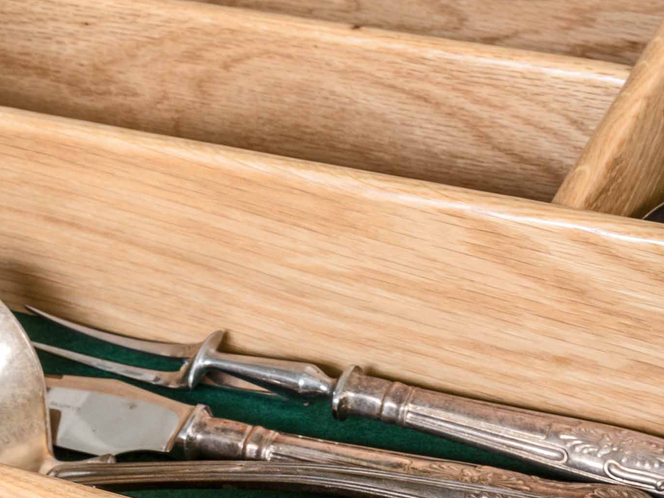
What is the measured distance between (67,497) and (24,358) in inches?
6.6

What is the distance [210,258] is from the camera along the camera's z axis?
0.74 metres

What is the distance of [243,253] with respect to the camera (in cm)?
73

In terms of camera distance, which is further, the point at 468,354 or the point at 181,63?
the point at 181,63

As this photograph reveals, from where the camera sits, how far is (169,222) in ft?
2.40

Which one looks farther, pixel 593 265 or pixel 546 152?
pixel 546 152

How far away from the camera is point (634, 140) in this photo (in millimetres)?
709

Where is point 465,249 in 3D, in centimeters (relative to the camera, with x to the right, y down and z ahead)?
(6, 0, 67)

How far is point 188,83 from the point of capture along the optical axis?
2.76 ft

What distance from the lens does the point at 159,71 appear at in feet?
2.77

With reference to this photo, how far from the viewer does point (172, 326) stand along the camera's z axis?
0.77 metres

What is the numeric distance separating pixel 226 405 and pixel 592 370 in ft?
0.56

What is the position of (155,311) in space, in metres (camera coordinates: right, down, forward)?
(-0.09, 0.03, 0.77)

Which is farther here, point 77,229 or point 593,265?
point 77,229

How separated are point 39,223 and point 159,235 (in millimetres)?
69

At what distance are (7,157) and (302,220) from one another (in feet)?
0.51

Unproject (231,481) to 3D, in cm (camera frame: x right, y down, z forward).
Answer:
(-4, 10, 67)

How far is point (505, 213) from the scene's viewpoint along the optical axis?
65 cm

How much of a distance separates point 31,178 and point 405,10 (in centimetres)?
26

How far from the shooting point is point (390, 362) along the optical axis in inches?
28.7

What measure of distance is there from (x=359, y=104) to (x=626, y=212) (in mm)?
159
